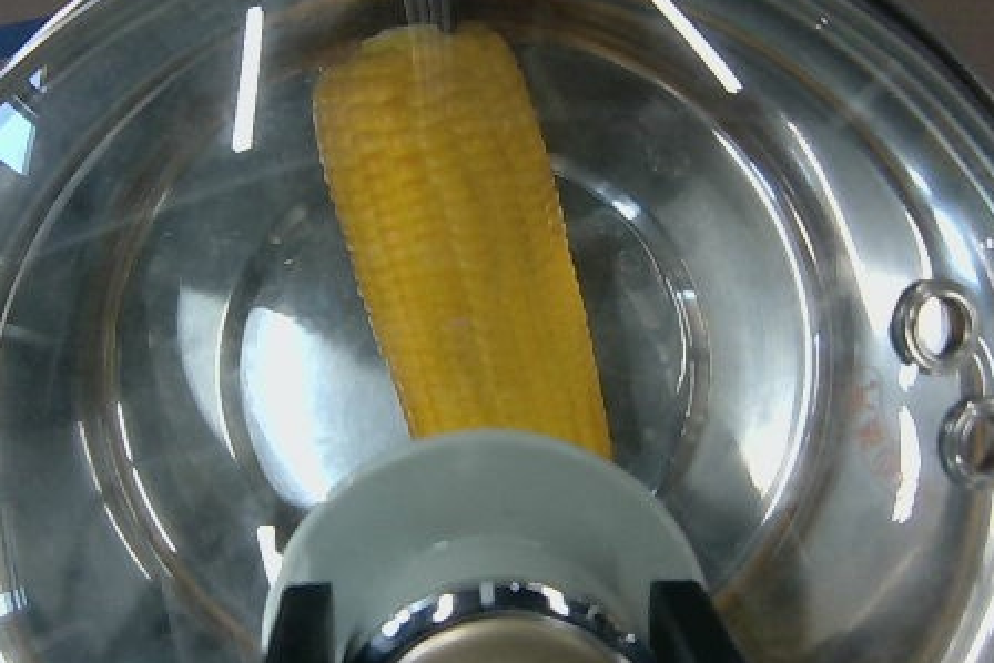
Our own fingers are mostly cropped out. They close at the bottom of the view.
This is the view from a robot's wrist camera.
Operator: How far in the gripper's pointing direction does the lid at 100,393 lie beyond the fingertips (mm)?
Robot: The lid at 100,393: 86 mm.
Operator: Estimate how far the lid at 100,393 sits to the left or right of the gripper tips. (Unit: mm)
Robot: About 86 mm left.
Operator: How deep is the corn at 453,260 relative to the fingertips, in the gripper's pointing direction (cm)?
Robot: The corn at 453,260: 7.3 cm.
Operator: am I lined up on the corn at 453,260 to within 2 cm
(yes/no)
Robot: No
